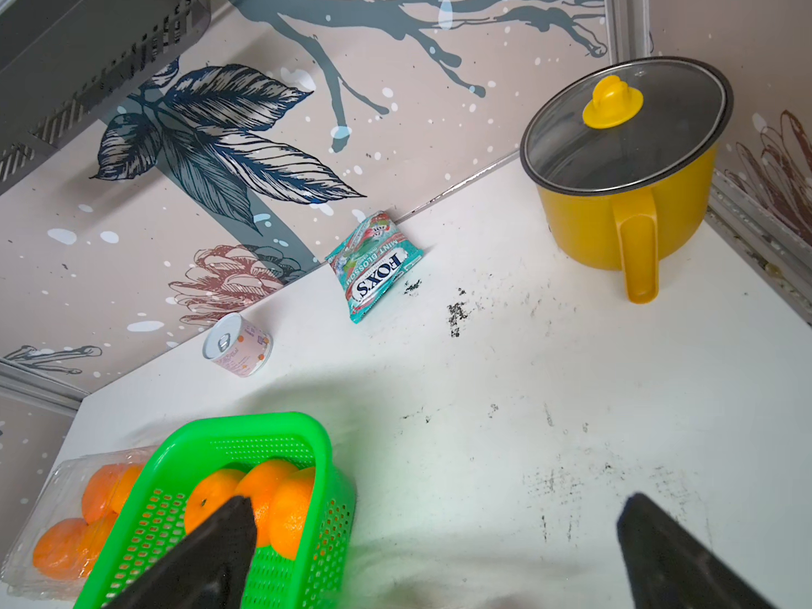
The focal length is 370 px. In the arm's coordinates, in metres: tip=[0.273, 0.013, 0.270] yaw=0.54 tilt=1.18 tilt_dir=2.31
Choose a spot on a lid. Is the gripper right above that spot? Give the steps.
Lid: at (666, 124)
Spot straight below the gripper: (589, 585)
Error right in the image ≈ 0.147 m
Error up in the image ≈ 0.278 m
Image right, in the arm's axes = (cos(yaw), sin(yaw)) = (cos(0.54), sin(0.54)) = (0.858, 0.514)
Image up, in the arm's axes = (-sin(yaw), cos(yaw)) = (-0.514, 0.858)
Move = error right × image right + error up × image up = 0.147 × (0.858, 0.514) + 0.278 × (-0.514, 0.858) = (-0.017, 0.314) m
Target = tip + move = (0.273, 0.013) + (-0.017, 0.314) = (0.256, 0.327) m
Length of the move = √((-0.017)² + 0.314²) = 0.314 m
Lined up (within 0.02 m)? 0.314 ≥ 0.02, so no
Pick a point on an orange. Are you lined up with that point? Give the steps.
Orange: at (290, 502)
Spot straight below the gripper: (589, 585)
Error right in the image ≈ -0.235 m
Error up in the image ≈ 0.057 m
Image right, in the arm's axes = (cos(yaw), sin(yaw)) = (cos(0.54), sin(0.54)) = (0.858, 0.514)
Image up, in the arm's axes = (-sin(yaw), cos(yaw)) = (-0.514, 0.858)
Move = error right × image right + error up × image up = -0.235 × (0.858, 0.514) + 0.057 × (-0.514, 0.858) = (-0.231, -0.072) m
Target = tip + move = (0.273, 0.013) + (-0.231, -0.072) = (0.042, -0.059) m
Length of the move = √((-0.231)² + (-0.072)²) = 0.242 m
Lined up (within 0.02 m)? 0.242 ≥ 0.02, so no
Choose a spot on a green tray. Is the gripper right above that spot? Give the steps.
Green tray: at (235, 442)
Spot straight below the gripper: (589, 585)
Error right in the image ≈ -0.337 m
Error up in the image ≈ 0.123 m
Image right, in the arm's axes = (cos(yaw), sin(yaw)) = (cos(0.54), sin(0.54)) = (0.858, 0.514)
Image up, in the arm's axes = (-sin(yaw), cos(yaw)) = (-0.514, 0.858)
Move = error right × image right + error up × image up = -0.337 × (0.858, 0.514) + 0.123 × (-0.514, 0.858) = (-0.352, -0.068) m
Target = tip + move = (0.273, 0.013) + (-0.352, -0.068) = (-0.079, -0.055) m
Length of the move = √((-0.352)² + (-0.068)²) = 0.359 m
Lined up (within 0.02 m)? 0.359 ≥ 0.02, so no
